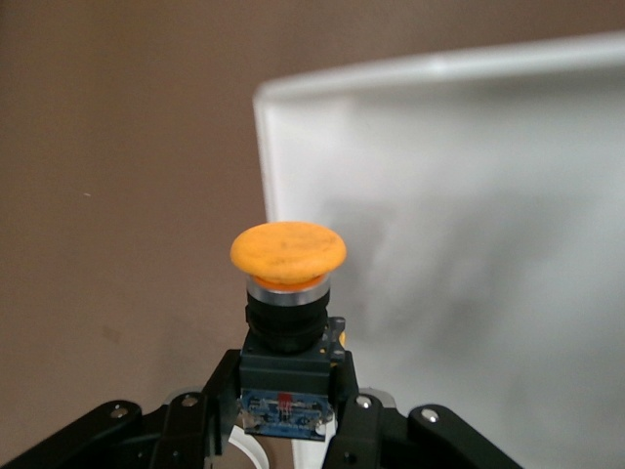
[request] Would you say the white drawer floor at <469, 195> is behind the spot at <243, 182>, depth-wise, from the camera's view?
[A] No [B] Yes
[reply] [A] No
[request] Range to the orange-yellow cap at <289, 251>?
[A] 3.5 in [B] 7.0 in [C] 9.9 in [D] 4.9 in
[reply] [D] 4.9 in
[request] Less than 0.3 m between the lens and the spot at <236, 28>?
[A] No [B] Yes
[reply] [A] No
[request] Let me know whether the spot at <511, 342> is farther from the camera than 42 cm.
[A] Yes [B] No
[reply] [B] No
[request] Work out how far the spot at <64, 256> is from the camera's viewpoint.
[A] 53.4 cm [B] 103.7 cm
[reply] [A] 53.4 cm
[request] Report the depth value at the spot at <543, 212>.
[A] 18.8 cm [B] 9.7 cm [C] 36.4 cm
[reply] [A] 18.8 cm
